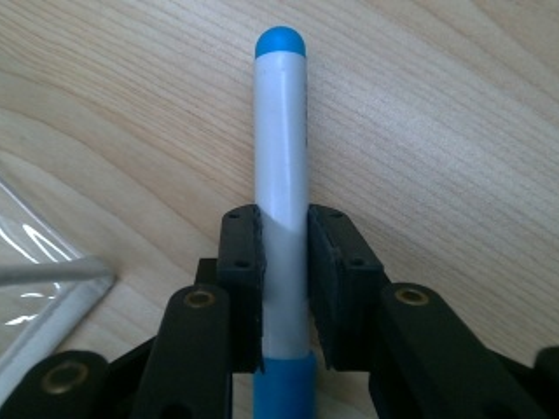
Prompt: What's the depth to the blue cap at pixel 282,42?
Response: 3.4 inches

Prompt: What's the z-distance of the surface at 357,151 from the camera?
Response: 4.7 inches

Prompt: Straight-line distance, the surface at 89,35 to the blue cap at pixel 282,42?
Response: 3.0 inches

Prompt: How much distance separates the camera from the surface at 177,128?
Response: 4.7 inches

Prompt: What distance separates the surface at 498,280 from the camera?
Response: 4.5 inches

